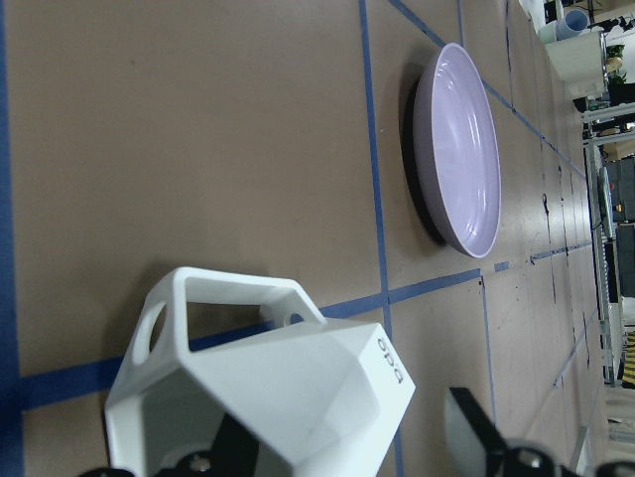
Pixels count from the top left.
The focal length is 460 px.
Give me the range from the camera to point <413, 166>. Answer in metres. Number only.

0.386

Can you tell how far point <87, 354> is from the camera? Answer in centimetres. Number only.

15.1

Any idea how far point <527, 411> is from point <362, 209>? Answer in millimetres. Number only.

505

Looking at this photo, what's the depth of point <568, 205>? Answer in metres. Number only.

1.203

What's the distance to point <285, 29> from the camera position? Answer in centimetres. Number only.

25.6

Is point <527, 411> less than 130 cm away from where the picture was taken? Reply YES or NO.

YES

